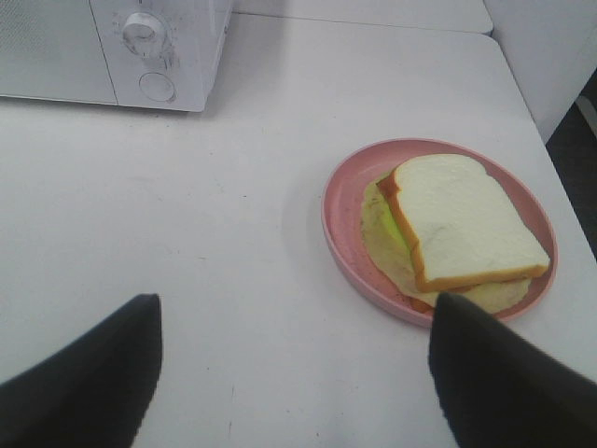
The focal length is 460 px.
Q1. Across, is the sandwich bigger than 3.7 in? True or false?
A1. True.

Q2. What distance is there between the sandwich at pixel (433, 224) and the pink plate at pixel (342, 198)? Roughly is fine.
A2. I'd say 4 in.

